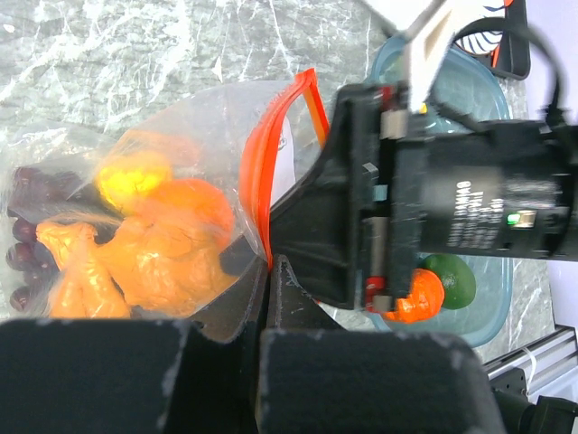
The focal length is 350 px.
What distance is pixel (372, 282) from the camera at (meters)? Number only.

0.157

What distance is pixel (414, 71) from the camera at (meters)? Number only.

0.129

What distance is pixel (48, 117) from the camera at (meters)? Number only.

0.298

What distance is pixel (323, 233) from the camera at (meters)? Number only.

0.168

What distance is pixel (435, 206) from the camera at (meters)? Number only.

0.143

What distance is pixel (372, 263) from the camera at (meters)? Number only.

0.155

